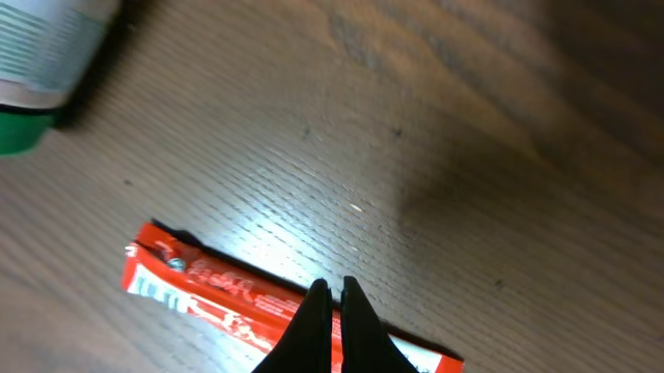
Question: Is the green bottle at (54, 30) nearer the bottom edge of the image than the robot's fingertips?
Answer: No.

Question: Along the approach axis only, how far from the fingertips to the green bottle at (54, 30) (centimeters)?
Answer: I'd say 6.1 cm.

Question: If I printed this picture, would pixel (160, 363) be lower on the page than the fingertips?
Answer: Yes.

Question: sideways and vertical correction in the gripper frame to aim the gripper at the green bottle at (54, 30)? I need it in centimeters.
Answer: Move 10.0 cm to the left and 7.2 cm up.

